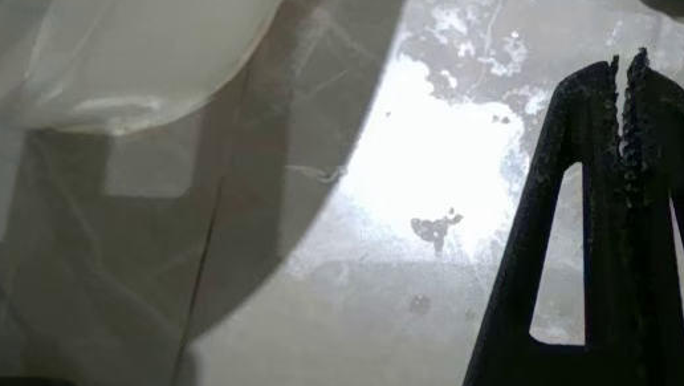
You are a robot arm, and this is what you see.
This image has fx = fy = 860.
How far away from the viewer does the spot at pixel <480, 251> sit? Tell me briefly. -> The spot at pixel <480, 251> appears at a camera distance of 0.624 metres.
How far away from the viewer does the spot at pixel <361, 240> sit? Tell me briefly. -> The spot at pixel <361, 240> appears at a camera distance of 0.640 metres.
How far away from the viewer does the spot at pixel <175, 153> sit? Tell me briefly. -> The spot at pixel <175, 153> appears at a camera distance of 0.672 metres.
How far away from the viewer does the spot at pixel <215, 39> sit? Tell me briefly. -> The spot at pixel <215, 39> appears at a camera distance of 0.611 metres.
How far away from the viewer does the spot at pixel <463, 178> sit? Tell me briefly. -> The spot at pixel <463, 178> appears at a camera distance of 0.628 metres.
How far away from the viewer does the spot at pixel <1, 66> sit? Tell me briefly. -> The spot at pixel <1, 66> appears at a camera distance of 0.367 metres.
